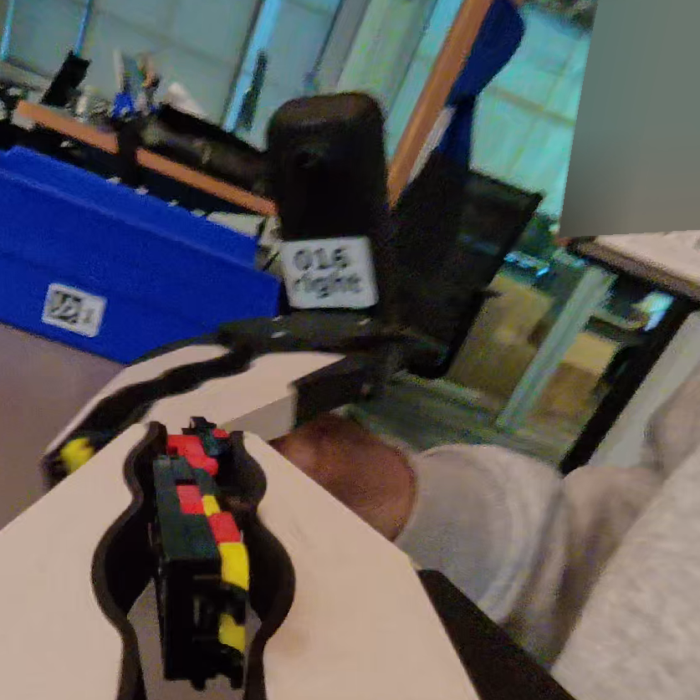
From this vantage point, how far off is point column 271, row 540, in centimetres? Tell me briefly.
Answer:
That's 9.6cm.
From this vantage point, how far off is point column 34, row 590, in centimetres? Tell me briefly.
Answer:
That's 7.8cm.
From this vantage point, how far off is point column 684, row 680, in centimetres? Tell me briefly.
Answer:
That's 24.3cm.
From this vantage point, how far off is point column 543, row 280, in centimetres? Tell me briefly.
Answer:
That's 526.6cm.
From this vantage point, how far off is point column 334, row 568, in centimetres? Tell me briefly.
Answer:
That's 9.1cm.
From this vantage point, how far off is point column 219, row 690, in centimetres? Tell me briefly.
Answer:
That's 23.0cm.
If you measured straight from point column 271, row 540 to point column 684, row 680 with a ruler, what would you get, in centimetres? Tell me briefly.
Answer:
Close to 21.1cm.
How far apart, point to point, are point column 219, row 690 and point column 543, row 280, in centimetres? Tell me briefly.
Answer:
Looks like 521.9cm.
